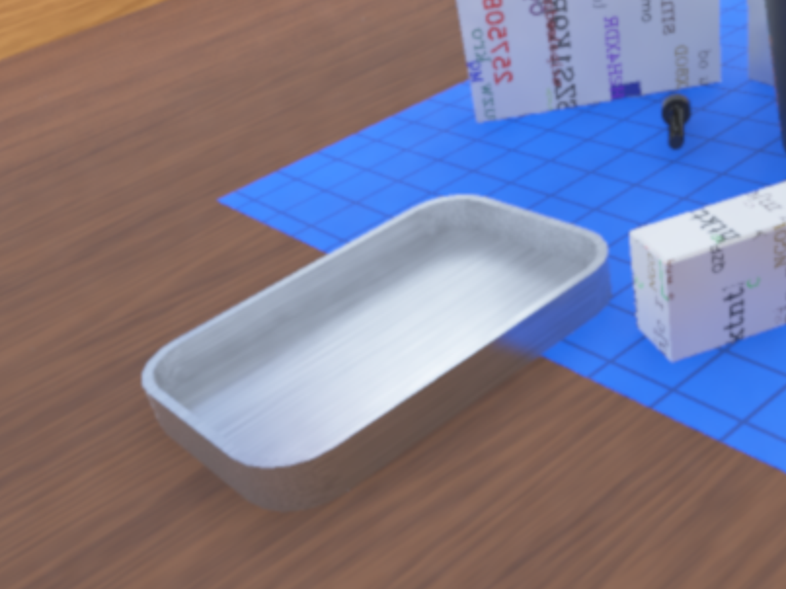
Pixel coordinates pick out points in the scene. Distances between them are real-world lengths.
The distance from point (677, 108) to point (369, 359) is 17.3 centimeters.
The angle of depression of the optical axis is 30 deg.
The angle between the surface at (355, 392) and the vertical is 90 deg.
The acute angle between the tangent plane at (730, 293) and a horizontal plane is 90 deg.
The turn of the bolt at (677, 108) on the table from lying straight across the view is 76 deg.
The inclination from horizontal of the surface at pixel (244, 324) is 90 deg.
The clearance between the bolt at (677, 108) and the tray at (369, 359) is 7.5 centimeters.
